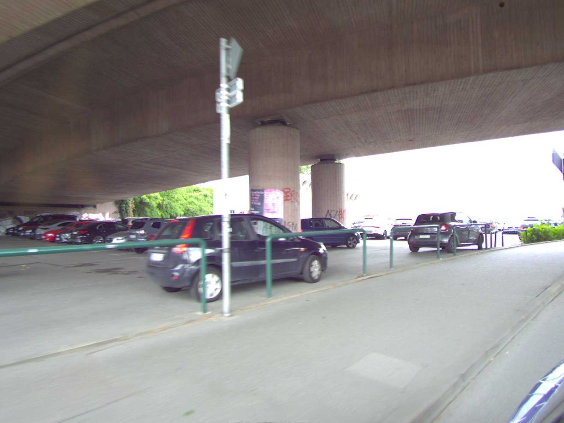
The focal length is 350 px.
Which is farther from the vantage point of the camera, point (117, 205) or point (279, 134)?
point (117, 205)

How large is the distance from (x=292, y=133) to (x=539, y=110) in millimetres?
9893

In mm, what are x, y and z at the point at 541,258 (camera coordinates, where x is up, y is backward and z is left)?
(-1332, -10664, -7685)

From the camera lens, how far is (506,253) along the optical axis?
11737 mm

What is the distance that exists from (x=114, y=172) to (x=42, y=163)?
12.6 feet

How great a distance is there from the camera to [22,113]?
17.0m

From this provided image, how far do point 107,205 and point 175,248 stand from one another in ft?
141

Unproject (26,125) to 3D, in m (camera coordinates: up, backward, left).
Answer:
(4.51, -18.54, 13.93)

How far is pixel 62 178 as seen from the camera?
22.8 metres

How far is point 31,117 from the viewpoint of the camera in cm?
1753

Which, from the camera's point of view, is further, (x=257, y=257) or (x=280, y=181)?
(x=280, y=181)

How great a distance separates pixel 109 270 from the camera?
416 inches

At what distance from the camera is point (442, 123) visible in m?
15.0

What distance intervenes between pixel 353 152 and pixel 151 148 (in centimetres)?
1054

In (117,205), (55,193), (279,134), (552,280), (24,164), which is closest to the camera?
(552,280)

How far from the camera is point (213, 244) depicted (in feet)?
18.6

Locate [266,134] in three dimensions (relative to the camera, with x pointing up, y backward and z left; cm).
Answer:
(268, -1252, 57)

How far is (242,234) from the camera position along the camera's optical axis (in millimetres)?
6461

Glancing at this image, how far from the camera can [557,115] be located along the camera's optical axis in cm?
1477

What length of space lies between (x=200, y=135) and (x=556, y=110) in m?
14.3

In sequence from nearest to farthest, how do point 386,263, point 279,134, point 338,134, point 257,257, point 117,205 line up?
point 257,257 < point 386,263 < point 279,134 < point 338,134 < point 117,205

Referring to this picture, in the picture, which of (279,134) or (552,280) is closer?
(552,280)

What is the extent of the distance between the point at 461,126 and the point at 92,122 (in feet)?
55.9
